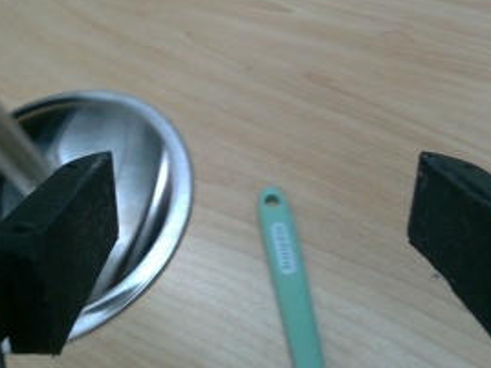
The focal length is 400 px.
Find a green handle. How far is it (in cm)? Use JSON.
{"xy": [290, 275], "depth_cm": 17.1}
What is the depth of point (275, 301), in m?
0.17
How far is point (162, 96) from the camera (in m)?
0.25
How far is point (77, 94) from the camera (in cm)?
24.6
